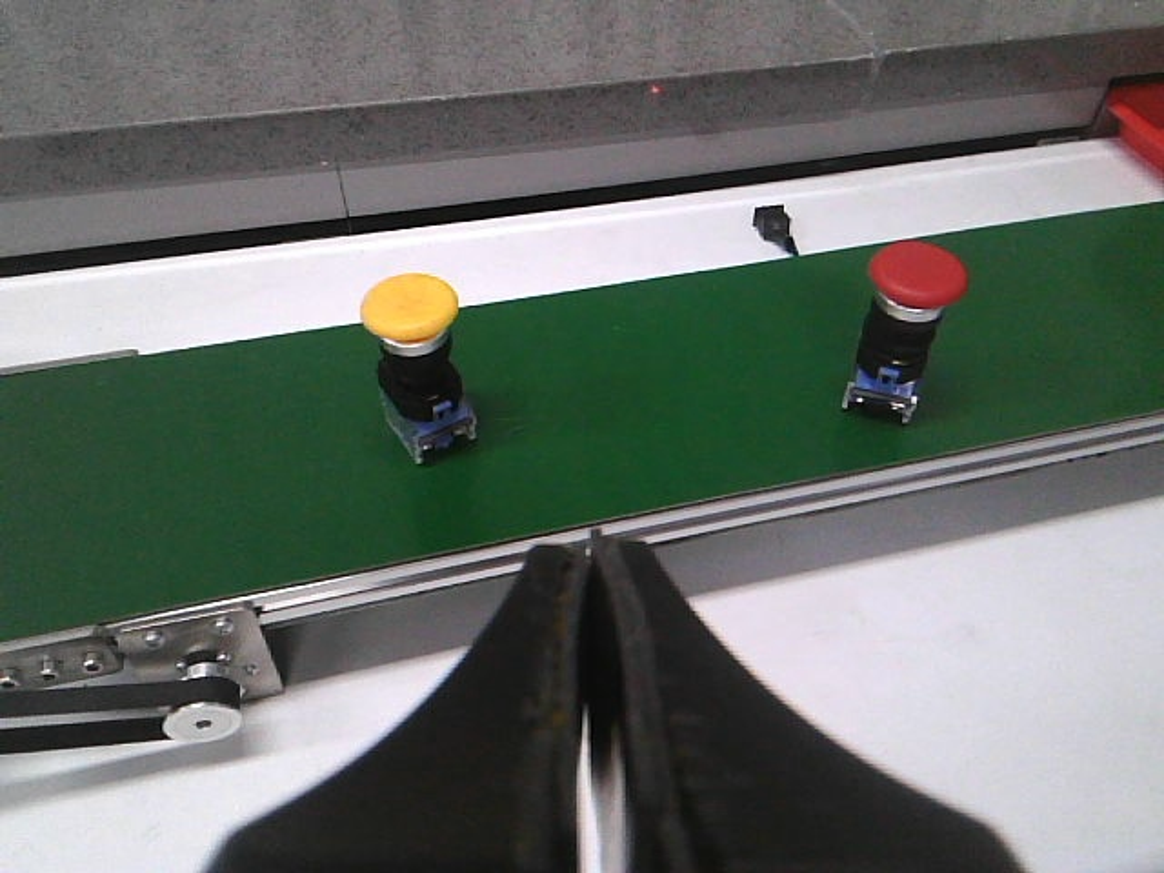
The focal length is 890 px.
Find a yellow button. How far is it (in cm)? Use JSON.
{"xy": [410, 308], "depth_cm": 33.6}
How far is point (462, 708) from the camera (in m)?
0.077
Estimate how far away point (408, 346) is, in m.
0.338
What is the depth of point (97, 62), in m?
0.581
